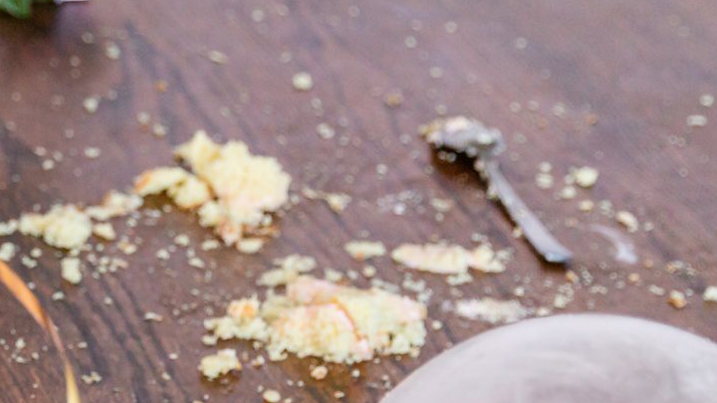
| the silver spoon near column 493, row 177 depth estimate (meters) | 1.72 |
